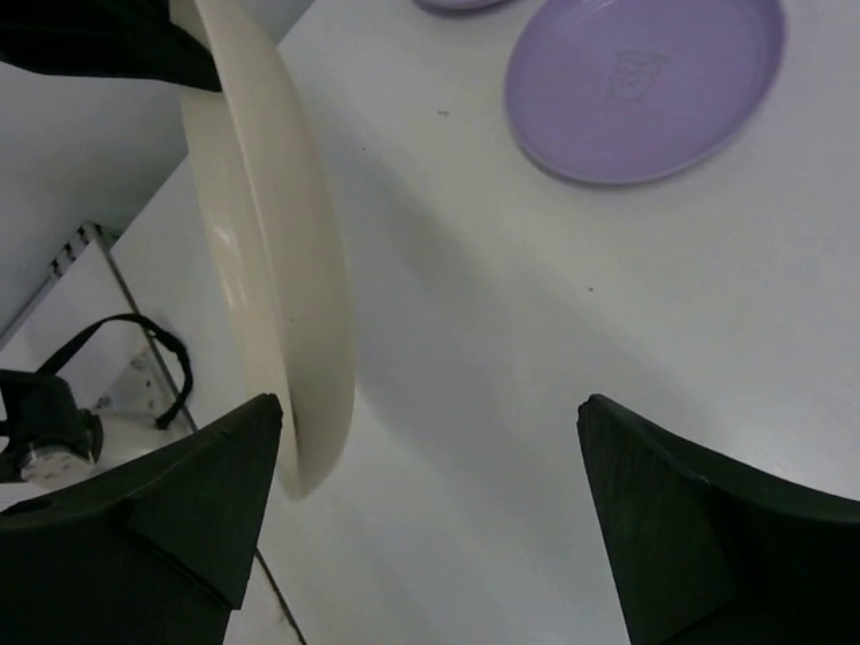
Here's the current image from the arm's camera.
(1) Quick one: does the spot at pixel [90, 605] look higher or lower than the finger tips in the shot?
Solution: lower
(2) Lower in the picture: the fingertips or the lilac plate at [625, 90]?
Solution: the fingertips
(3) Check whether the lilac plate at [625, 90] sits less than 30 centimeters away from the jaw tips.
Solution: no
